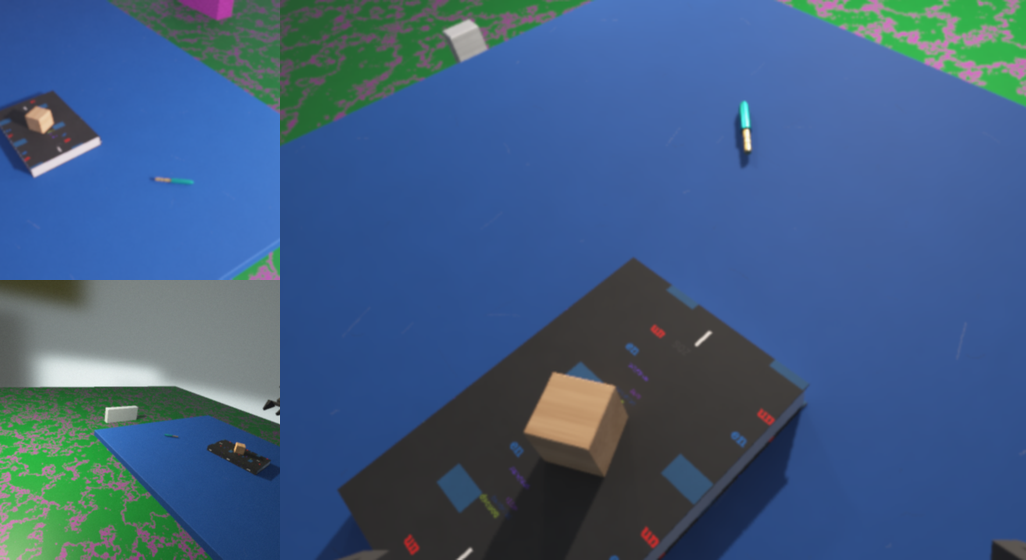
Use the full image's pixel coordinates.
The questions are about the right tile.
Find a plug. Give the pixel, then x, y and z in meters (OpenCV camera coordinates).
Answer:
(746,127), at (0.082, -0.134, 0.505)

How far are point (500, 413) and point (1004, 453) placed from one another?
28.8 cm

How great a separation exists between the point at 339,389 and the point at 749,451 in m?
0.285

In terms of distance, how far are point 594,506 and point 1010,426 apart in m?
0.236

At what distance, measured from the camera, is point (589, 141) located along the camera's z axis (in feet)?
1.781

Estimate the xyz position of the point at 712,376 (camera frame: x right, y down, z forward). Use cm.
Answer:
(3.6, 5.7, 33.4)

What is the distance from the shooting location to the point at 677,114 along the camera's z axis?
21.60 inches

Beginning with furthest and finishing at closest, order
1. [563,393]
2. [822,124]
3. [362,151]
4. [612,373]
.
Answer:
[362,151] > [822,124] > [612,373] > [563,393]

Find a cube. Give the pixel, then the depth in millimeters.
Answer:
(578, 424), 288 millimeters

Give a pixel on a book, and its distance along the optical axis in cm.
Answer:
[554,531], 29.1 cm

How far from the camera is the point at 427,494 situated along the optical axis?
1.037 feet

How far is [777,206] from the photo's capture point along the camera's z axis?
450mm

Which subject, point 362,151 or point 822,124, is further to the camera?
point 362,151

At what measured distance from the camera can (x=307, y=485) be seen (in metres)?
0.359

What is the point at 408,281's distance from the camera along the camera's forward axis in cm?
46.0

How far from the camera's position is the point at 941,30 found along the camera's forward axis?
218.1 cm

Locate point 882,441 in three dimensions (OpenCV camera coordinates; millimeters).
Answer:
(131, 92, 316)

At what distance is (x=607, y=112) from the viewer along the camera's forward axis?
0.569m

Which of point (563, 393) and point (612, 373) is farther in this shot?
point (612, 373)

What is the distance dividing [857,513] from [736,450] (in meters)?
0.072
